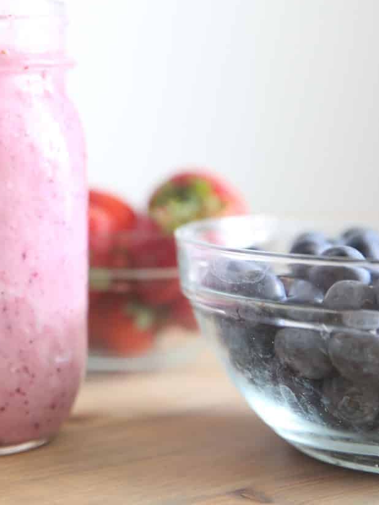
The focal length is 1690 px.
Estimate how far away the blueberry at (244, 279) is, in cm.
46.8
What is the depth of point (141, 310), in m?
0.596
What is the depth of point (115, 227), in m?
0.607
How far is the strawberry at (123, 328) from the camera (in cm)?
59.5
